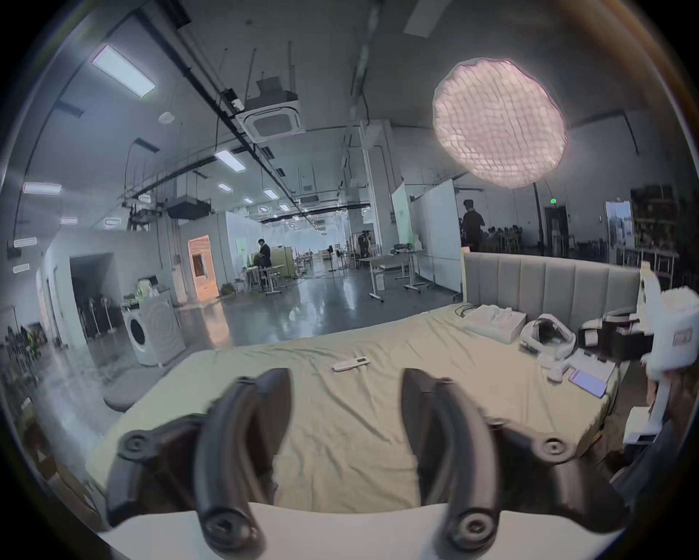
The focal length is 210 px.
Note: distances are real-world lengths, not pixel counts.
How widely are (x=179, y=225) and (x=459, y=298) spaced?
892.6cm

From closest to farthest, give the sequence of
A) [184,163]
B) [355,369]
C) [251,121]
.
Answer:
1. [355,369]
2. [251,121]
3. [184,163]

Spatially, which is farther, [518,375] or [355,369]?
[355,369]

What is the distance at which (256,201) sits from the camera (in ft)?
22.705

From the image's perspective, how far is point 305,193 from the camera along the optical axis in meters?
7.379

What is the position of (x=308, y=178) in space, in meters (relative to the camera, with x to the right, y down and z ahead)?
(-1.563, -3.904, 7.197)

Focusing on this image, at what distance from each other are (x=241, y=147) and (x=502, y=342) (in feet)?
18.294

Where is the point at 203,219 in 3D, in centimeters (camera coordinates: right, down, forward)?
(-530.0, -222.2, 606.3)

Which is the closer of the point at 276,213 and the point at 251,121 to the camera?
the point at 251,121

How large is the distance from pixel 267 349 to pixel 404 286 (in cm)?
343.4

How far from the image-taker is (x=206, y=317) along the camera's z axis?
401.3 centimetres

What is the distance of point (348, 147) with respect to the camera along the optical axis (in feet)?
20.592

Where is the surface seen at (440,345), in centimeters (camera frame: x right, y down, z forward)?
(41.7, 29.6, 86.4)

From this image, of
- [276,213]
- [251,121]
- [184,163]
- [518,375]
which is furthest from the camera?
[276,213]

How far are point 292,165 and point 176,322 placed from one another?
673.8 centimetres

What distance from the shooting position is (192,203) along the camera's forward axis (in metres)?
5.052

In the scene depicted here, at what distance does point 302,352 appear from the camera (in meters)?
1.021

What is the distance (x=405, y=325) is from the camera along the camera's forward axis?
3.830 feet

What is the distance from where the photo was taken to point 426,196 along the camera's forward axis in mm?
3531

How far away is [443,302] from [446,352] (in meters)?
2.207

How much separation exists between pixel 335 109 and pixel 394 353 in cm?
637.2

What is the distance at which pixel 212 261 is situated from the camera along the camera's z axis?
20.743 ft
